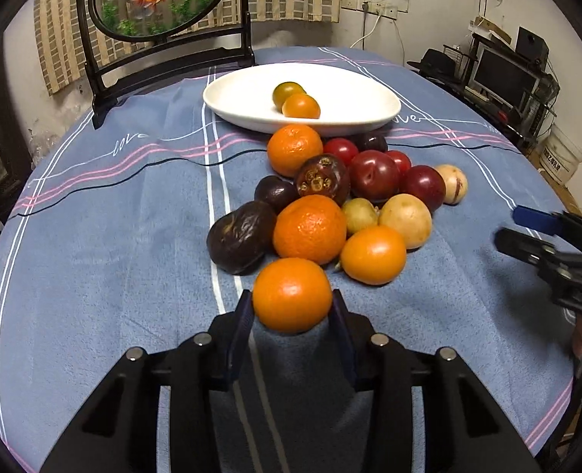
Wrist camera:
Work out how far the white oval ceramic dish @ 233,96 is from the spot at pixel 165,358. (Unit: centimeters) Round it. Leave out the unit.
32
Hey, which is nearer the camera, the spot at pixel 426,129 or the spot at pixel 127,164?
spot at pixel 127,164
Which lies at a shorter distance from the camera: the white oval ceramic dish @ 233,96 or the spot at pixel 415,328?
spot at pixel 415,328
Is the spot at pixel 349,231 further back in the scene than the spot at pixel 165,358?
yes
What's the distance to the spot at pixel 481,149 from the camera position? (Unit: centimeters) Round it. Leave out the unit.
23
how far away is the spot at pixel 108,116 from the camera in this shot
(Unit: centimeters) Round it. Leave out the unit.
32
Taking depth into account, what's the distance between the spot at pixel 108,116 and the spot at pixel 349,231? (Unit: centimeters) Round it. Leave out the unit.
50
